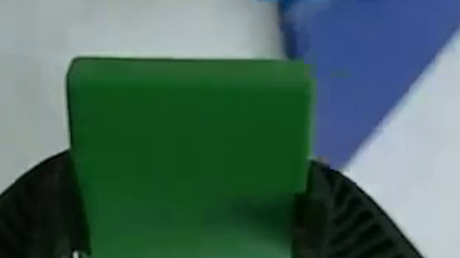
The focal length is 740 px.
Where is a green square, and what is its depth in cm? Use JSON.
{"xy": [189, 150], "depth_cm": 11.9}
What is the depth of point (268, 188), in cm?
12.1
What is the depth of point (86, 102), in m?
0.116
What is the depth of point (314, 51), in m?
0.157
